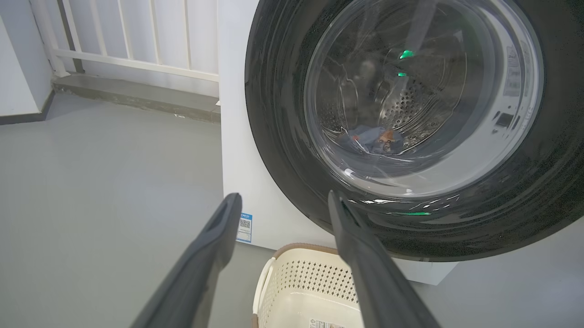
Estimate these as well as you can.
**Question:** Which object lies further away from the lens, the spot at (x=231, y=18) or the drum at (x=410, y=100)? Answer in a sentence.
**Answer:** The drum at (x=410, y=100) is further away.

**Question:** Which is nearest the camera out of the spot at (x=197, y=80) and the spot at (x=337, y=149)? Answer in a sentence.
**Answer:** The closer one is the spot at (x=337, y=149).

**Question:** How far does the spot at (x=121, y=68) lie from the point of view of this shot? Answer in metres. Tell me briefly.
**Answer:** 1.180 metres, roughly.

